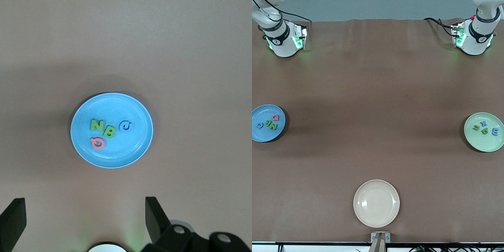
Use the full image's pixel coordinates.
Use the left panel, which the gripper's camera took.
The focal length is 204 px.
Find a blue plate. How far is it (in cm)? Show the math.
Location: (136, 149)
Edge pixels: (70, 130), (153, 130)
Size in pixels = 153 − 70 = 83 px
True size ≈ 20.0 cm
Distance = focal length × true size ÷ size in pixels = 204 × 20.0 ÷ 83 = 49.2 cm
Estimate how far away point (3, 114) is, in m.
0.50
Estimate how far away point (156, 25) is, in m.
0.42
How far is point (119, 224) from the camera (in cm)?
63.3
